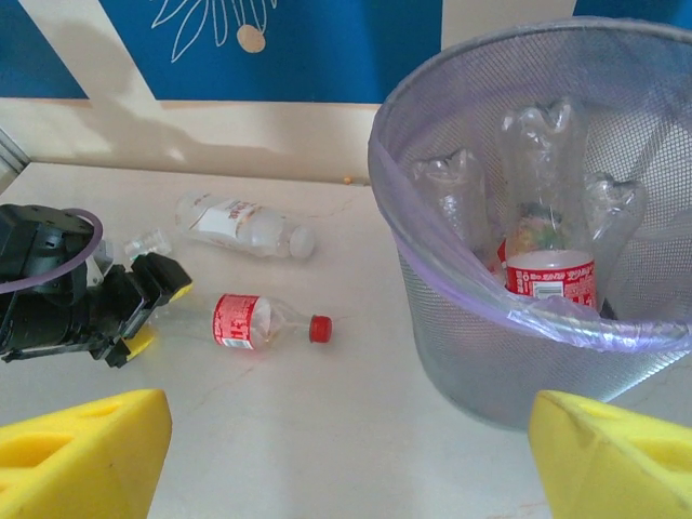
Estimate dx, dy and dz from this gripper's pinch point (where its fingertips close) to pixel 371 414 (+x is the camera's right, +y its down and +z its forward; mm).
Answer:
(28, 131, 356)

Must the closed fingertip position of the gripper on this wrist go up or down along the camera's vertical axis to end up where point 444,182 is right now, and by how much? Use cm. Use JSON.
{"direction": "up", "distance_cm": 9.4}

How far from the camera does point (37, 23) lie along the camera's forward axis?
0.567 m

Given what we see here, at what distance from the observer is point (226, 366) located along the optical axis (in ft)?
1.660

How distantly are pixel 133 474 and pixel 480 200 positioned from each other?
312 millimetres

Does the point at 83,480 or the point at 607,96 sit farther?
the point at 607,96

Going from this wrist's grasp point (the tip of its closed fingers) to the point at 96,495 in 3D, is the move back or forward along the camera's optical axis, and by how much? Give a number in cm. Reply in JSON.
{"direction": "back", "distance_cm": 2.4}

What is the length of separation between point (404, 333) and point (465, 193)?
0.217m

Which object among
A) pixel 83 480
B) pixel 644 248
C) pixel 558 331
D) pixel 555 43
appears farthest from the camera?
pixel 644 248

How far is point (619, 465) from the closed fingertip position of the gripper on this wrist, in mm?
50

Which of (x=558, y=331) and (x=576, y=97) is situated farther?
(x=576, y=97)

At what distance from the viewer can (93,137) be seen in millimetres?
738

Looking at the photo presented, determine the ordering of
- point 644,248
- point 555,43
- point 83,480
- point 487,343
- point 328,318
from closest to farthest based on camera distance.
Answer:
point 83,480 < point 487,343 < point 555,43 < point 644,248 < point 328,318

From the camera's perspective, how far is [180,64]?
56.8cm

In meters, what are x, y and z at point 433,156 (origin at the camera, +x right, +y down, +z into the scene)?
(0.073, -0.085, 0.347)

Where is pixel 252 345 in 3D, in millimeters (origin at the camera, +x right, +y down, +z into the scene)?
(-103, 97, 478)

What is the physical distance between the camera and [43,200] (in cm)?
73.9

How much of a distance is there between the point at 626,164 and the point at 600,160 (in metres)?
0.020

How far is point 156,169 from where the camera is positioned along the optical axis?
765 mm

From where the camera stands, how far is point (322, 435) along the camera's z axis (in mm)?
444

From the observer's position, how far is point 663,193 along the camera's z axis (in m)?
0.350

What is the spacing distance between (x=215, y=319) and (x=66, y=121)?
510 mm

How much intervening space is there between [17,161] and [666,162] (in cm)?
102.7

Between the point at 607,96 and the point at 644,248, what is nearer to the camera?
the point at 607,96

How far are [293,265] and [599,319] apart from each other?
0.430m

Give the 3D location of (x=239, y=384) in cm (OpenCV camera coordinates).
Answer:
(-12.1, 14.5, 49.1)

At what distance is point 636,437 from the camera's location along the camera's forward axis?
70 mm
